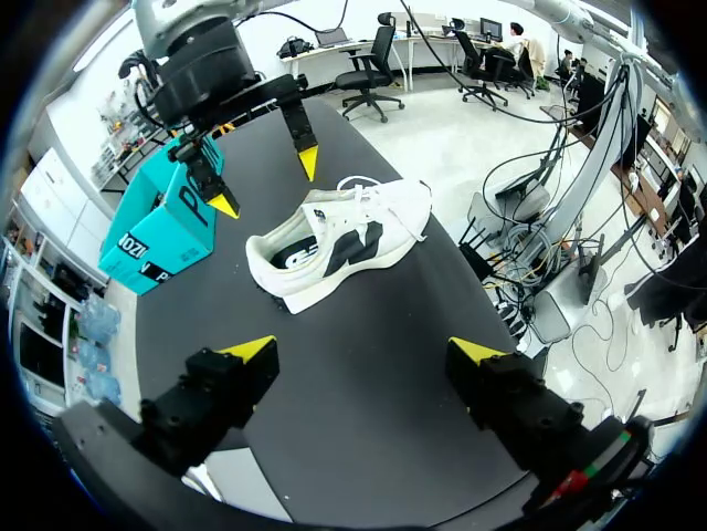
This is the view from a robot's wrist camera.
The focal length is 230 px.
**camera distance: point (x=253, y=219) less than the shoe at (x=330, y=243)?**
no

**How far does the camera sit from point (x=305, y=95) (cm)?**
262.4 cm

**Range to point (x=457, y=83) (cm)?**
248.9 cm

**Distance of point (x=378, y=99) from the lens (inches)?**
77.8 in

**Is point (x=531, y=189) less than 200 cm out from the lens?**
yes

